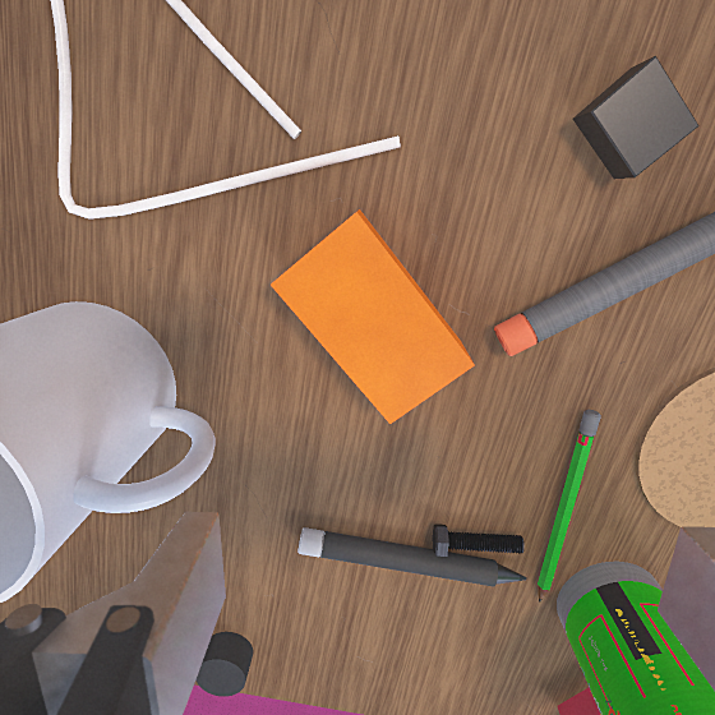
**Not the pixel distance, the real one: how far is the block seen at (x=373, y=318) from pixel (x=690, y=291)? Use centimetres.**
15.4 cm

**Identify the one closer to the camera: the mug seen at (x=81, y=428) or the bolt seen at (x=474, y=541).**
the mug

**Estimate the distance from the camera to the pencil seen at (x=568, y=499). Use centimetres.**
25.5 cm

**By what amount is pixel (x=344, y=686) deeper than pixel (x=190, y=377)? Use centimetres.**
6.9 cm

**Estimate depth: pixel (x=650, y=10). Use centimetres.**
18.9 cm

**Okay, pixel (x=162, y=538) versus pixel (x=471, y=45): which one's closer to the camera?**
pixel (x=471, y=45)

